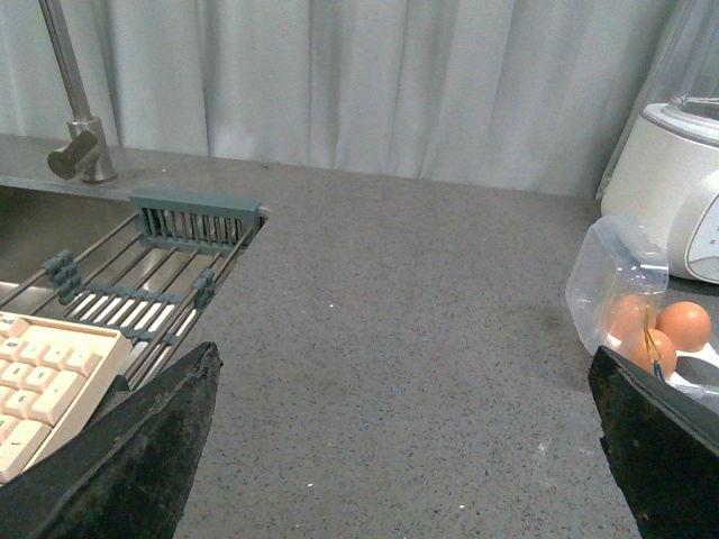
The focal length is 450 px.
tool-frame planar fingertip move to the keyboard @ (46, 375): 23 cm to the left; 15 cm down
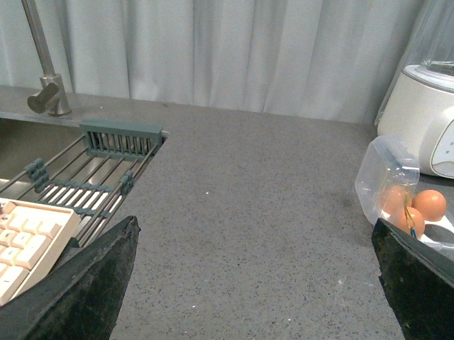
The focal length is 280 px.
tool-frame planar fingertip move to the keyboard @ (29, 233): 23 cm to the left; 15 cm down
